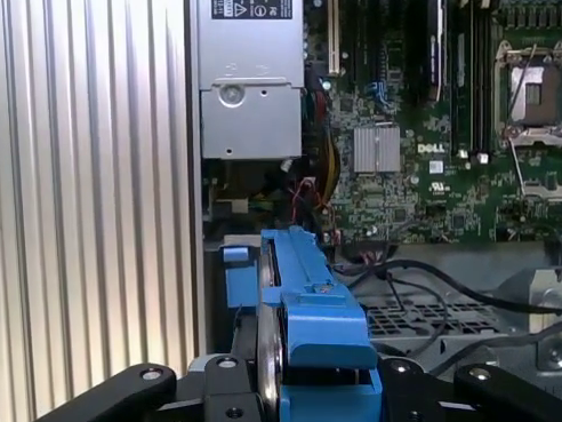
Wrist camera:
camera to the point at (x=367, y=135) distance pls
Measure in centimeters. 42.7 cm.
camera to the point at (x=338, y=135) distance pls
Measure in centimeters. 43.2 cm.
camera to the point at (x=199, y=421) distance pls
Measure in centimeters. 9.5 cm.
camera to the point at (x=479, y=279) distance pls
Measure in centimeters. 46.5 cm.
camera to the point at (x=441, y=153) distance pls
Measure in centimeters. 44.0 cm.
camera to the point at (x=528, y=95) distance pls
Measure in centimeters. 43.9 cm.
